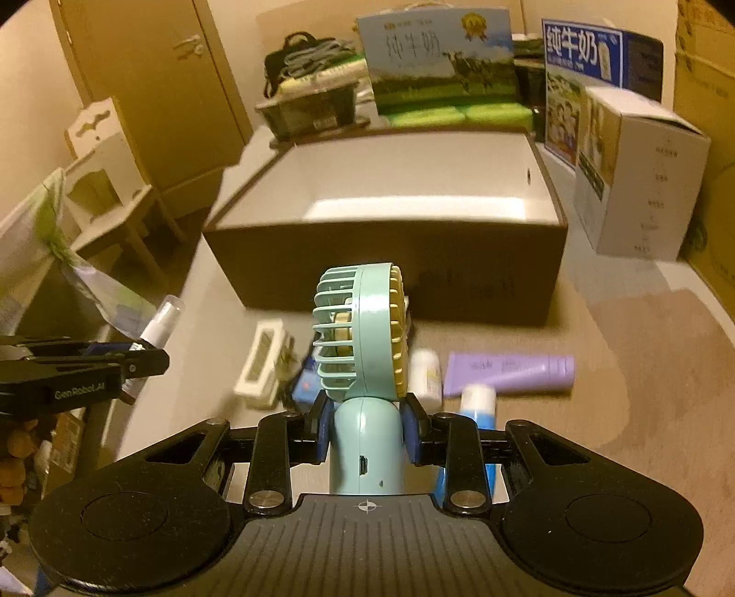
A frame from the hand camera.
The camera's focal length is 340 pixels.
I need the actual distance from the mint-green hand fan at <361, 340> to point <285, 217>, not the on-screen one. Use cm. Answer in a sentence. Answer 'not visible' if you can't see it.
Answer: In the real scene, the mint-green hand fan at <361, 340> and point <285, 217> are separated by 40.7 cm, point to point.
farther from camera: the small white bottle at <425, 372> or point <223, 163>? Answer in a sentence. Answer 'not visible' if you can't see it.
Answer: Of the small white bottle at <425, 372> and point <223, 163>, the more distant from the viewpoint is point <223, 163>.
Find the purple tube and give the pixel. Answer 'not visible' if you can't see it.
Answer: <510, 372>
